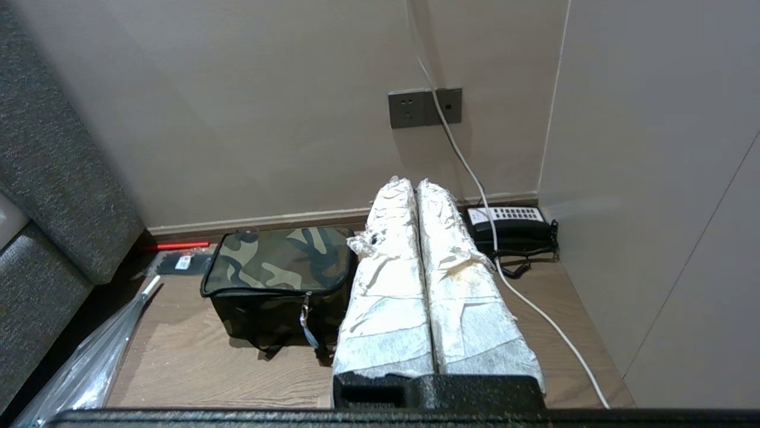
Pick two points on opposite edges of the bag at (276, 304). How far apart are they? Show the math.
Real size ≈ 27.9 cm
Edge pixels: (274, 354), (281, 230)
Apparent size = √((281 − 274)² + (354 − 230)²) = 124 px
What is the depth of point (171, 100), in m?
0.90
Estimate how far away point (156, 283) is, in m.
1.04
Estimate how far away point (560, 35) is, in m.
0.83
